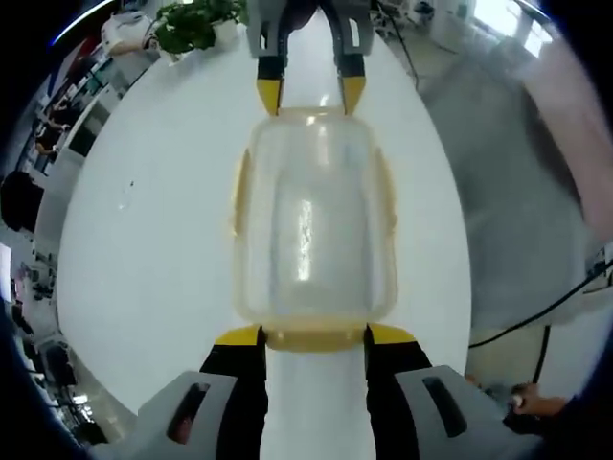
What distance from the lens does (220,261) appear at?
0.776ft

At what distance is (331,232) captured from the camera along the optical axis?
18.4 cm

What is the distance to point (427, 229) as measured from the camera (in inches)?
9.01

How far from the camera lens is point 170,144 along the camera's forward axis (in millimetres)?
310

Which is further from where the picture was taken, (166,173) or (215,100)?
(215,100)

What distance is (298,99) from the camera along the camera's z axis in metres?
0.309

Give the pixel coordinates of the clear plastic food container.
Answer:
(311, 216)

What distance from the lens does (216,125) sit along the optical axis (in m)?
0.307

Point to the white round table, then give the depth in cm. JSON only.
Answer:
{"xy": [144, 249], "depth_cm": 25.1}

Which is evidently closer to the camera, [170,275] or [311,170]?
[311,170]

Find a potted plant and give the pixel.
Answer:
(192, 21)

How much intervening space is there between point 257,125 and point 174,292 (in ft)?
0.946

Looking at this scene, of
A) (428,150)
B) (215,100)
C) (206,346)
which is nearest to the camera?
(206,346)

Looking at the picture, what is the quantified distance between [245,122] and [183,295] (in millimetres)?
291

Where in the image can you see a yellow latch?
(236,196)

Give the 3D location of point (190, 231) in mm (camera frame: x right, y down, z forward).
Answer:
(-173, 2, 252)

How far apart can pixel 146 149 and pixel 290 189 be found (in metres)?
0.408

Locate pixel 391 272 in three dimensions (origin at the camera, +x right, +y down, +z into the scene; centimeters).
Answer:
(9.0, 4.9, 21.6)

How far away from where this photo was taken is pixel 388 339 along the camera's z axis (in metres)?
0.083

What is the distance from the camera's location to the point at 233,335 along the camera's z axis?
8.8cm

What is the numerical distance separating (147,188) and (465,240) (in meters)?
0.534
